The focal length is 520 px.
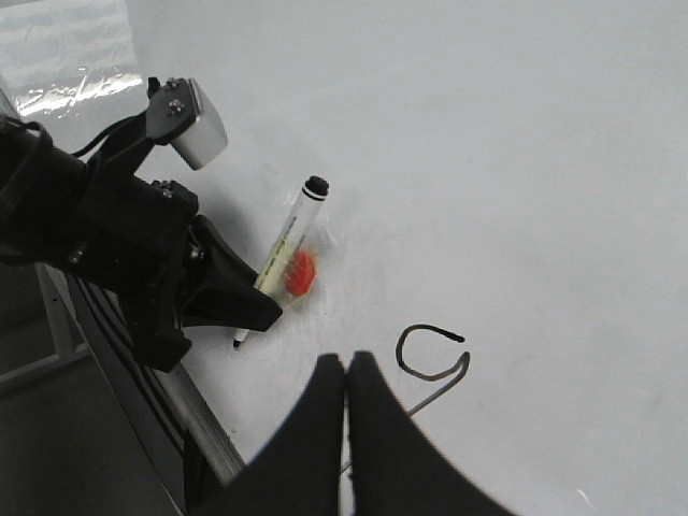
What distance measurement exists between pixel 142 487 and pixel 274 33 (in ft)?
3.390

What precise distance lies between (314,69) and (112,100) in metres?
0.231

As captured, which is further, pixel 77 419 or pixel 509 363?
pixel 77 419

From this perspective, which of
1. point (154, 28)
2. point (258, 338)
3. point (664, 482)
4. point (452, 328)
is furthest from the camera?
point (154, 28)

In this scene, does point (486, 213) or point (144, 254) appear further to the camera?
point (486, 213)

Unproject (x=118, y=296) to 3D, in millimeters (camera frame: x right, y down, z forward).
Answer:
(-125, 27, 289)

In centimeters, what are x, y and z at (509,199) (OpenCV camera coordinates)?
(9.7, -2.9, 32.0)

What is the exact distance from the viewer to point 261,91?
1.430 ft

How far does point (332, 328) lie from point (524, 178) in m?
0.154

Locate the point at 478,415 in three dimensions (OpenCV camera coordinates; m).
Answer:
(0.073, 0.094, 0.296)

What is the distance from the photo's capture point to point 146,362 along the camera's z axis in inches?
10.63

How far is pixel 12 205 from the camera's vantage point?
0.790ft

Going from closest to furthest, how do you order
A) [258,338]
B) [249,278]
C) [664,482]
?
[664,482] < [249,278] < [258,338]

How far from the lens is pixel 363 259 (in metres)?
0.354

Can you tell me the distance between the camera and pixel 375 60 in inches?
15.40

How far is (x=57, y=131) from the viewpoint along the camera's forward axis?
54.7cm

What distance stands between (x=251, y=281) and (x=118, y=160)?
11.5 centimetres

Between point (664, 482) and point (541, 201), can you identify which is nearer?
point (664, 482)

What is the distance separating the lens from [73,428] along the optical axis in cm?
120.4

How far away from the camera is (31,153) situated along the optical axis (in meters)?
0.242

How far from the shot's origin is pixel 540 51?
0.333 meters

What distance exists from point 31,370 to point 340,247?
117.6 centimetres

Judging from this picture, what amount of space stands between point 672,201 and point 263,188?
0.269 metres
